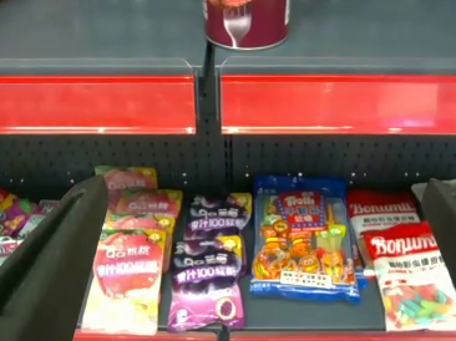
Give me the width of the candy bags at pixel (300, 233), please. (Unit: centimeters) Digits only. 15.4
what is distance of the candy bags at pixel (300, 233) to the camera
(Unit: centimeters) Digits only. 65.7
